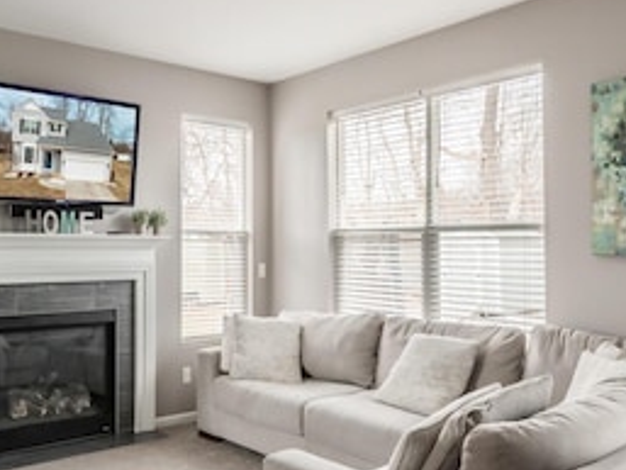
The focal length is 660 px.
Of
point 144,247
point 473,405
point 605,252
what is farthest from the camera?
point 144,247

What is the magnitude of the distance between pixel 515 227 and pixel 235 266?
2.17 meters

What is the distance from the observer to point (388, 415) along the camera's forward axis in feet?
11.8

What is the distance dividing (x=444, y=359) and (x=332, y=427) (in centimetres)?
72

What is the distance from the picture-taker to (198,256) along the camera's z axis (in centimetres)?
511

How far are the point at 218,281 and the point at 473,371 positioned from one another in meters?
2.21

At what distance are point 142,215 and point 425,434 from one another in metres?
3.09

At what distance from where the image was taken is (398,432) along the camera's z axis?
11.1ft

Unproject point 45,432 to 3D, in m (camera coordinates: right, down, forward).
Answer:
(-1.76, 1.30, 4.05)

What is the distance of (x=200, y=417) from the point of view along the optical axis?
177 inches

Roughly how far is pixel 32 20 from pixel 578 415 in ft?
11.7

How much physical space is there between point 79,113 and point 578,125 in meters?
2.91

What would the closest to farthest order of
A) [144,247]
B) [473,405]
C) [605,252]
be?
[473,405], [605,252], [144,247]

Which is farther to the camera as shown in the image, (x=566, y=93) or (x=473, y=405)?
(x=566, y=93)

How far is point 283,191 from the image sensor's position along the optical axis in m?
5.52

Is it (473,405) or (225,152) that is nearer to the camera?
(473,405)

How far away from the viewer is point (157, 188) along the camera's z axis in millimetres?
4806

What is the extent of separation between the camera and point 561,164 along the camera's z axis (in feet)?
13.0

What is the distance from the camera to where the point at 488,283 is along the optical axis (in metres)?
4.34

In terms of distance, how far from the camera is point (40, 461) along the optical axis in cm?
378

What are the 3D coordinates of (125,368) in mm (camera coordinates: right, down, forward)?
(-1336, 951, 4493)

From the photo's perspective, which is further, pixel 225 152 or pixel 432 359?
pixel 225 152

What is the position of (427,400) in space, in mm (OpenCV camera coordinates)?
(591, 911, 3736)
